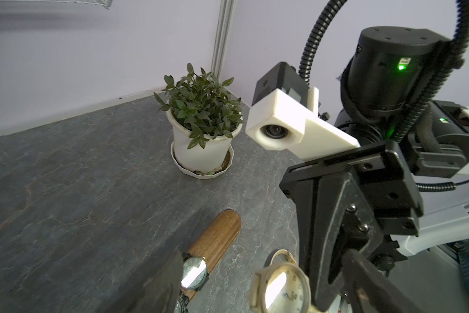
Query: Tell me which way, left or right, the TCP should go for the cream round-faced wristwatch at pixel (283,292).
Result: Right, judging by the image.
